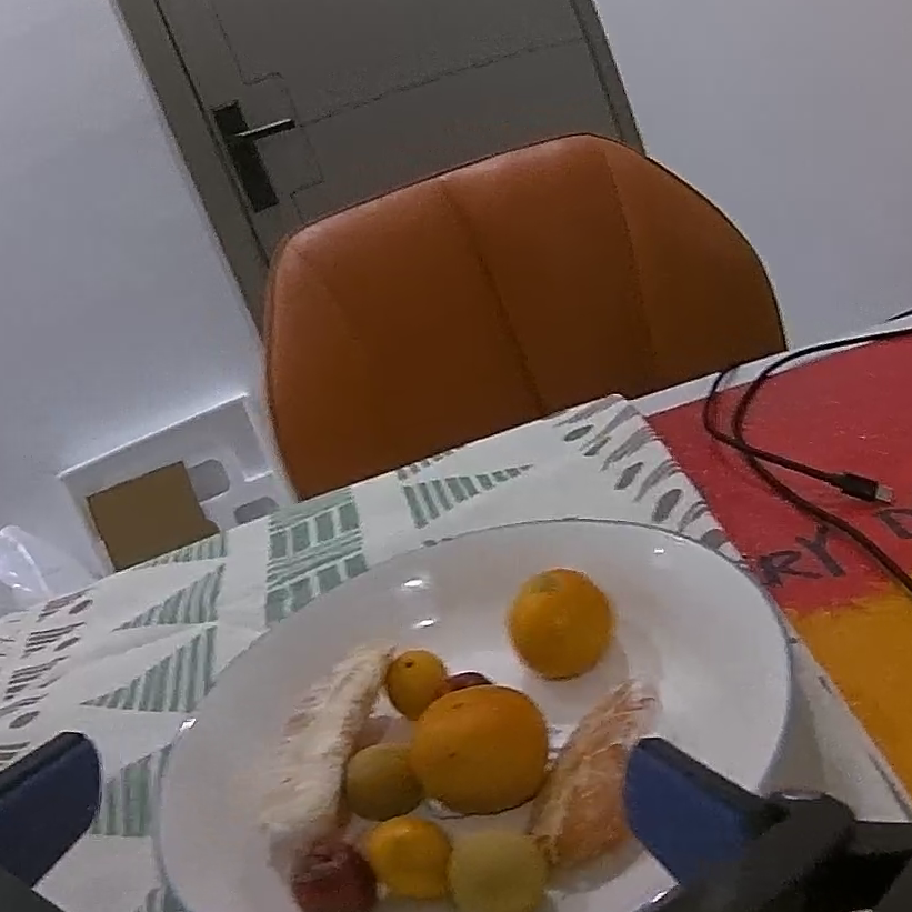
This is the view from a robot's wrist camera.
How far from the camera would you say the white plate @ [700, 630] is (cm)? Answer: about 25 centimetres
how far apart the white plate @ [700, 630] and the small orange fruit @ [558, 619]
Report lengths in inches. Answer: about 2 inches
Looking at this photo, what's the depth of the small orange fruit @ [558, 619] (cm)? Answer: about 28 centimetres
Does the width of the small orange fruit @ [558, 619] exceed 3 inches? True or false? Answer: false
